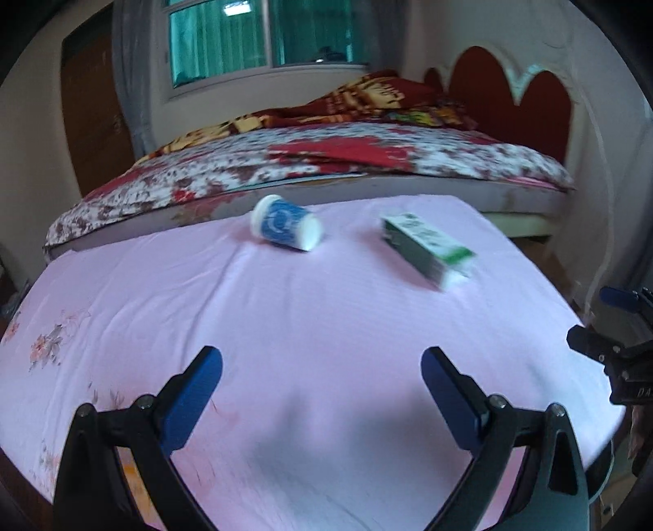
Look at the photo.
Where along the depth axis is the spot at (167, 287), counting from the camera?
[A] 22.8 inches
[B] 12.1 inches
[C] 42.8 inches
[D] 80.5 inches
B

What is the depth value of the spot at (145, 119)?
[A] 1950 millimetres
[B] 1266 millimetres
B

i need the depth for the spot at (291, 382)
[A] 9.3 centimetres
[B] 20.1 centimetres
B

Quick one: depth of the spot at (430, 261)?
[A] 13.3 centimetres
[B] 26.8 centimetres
B

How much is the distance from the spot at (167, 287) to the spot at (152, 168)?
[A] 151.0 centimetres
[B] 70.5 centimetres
B

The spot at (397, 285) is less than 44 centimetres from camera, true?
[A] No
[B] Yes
B

